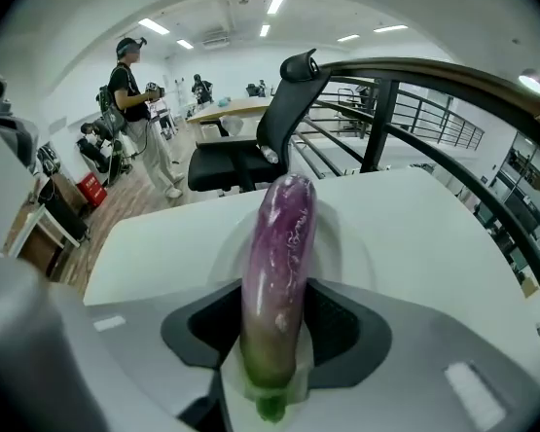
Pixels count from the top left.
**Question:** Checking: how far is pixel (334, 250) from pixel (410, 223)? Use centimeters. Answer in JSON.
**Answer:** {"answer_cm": 11.4}

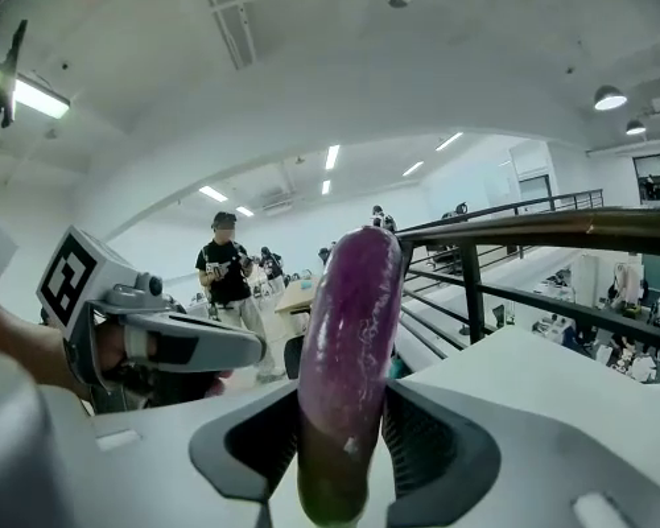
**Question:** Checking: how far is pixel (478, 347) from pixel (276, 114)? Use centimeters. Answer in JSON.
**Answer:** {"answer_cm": 259.2}

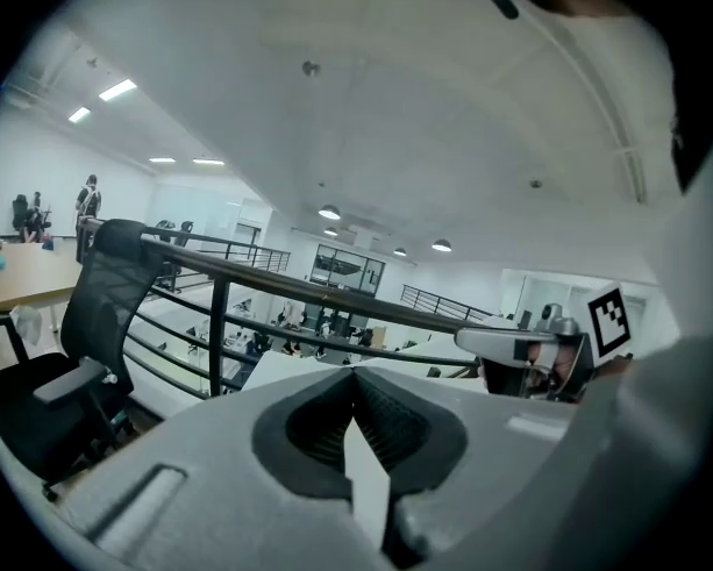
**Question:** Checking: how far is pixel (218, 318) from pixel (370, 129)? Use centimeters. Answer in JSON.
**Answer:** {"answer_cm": 337.1}

